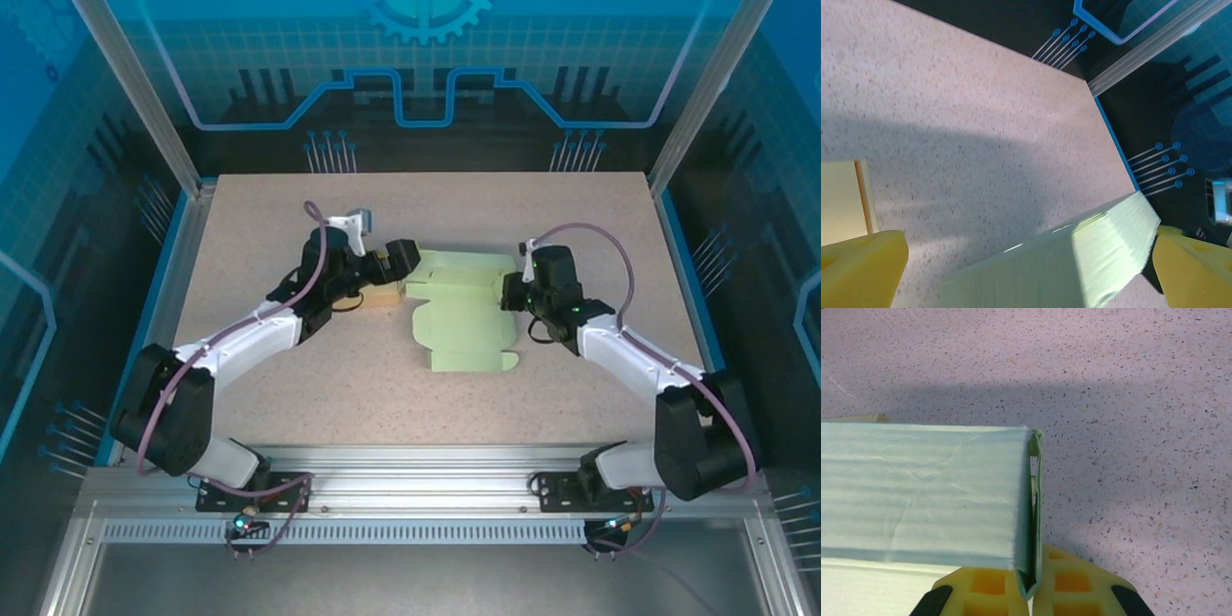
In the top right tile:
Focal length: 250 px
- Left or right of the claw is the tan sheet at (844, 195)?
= left
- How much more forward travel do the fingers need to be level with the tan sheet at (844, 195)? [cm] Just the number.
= 9.0
